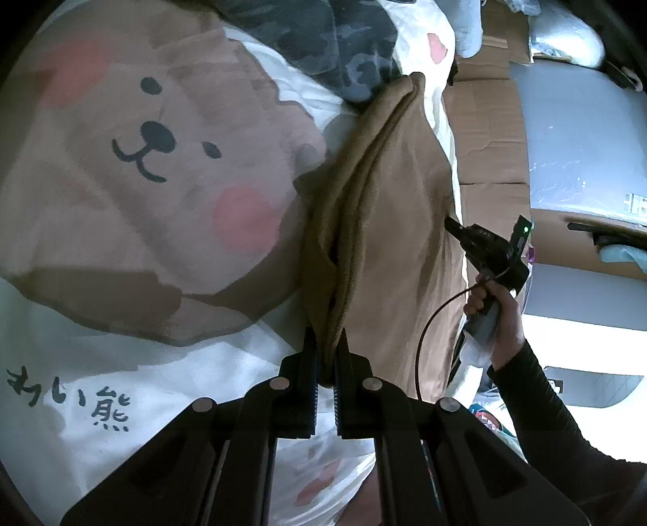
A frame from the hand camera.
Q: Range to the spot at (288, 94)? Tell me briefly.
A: 11.1 centimeters, roughly.
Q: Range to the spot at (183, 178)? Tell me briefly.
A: 8.1 centimeters, roughly.
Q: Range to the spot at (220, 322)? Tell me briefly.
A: 10.4 centimeters, roughly.
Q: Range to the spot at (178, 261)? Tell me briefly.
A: 8.6 centimeters, roughly.
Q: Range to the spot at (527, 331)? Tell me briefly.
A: 55.8 centimeters, roughly.
